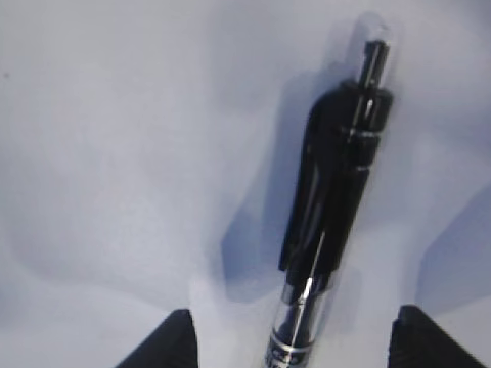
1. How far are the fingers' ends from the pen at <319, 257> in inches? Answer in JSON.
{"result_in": 0.7}
